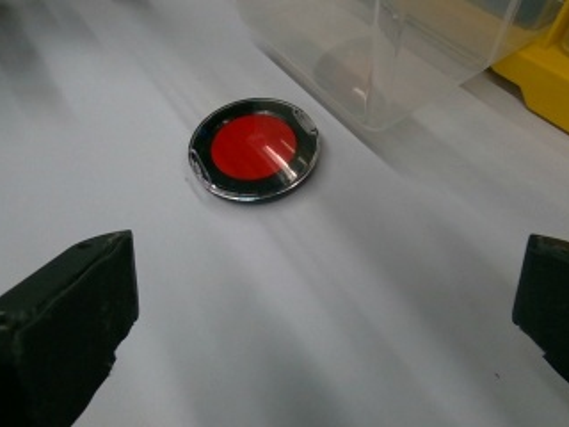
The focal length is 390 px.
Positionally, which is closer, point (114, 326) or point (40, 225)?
point (114, 326)

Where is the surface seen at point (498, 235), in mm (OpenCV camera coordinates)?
(88, 9, 158)

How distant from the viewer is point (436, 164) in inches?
7.05

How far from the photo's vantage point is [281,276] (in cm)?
15.5

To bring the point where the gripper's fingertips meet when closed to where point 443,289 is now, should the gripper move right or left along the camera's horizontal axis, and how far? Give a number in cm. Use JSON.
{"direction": "right", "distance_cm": 5.2}

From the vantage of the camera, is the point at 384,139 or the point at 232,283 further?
the point at 384,139

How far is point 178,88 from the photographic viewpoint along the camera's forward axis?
0.730 ft

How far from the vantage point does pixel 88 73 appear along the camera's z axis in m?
0.236

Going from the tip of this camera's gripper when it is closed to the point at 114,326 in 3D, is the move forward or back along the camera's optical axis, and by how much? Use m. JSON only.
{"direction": "back", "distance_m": 0.035}

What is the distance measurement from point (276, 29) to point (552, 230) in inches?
7.53

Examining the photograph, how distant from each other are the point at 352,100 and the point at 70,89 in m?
0.166

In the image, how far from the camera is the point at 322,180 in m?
0.179

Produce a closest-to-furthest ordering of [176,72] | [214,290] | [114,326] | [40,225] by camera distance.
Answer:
1. [114,326]
2. [214,290]
3. [40,225]
4. [176,72]

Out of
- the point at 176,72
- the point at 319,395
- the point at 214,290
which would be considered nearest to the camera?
the point at 319,395

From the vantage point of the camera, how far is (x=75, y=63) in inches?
9.58

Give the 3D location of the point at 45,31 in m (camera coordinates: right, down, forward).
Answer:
(-0.165, -0.126, 0.265)

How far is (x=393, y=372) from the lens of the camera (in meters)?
0.133

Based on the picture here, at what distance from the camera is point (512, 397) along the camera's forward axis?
0.127 meters

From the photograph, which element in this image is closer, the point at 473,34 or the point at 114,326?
the point at 114,326

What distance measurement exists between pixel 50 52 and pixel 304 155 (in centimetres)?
19.5

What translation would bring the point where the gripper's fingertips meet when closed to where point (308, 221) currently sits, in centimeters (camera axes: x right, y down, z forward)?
(0.1, -0.3, 5.5)

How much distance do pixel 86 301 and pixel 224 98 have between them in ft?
0.546

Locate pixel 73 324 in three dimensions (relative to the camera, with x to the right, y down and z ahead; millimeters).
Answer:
(-35, 19, 65)

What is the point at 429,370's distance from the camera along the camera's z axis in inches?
5.22

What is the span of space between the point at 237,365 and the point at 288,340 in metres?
0.020

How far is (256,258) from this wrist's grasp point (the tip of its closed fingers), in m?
0.054

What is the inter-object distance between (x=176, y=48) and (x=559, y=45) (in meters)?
0.208
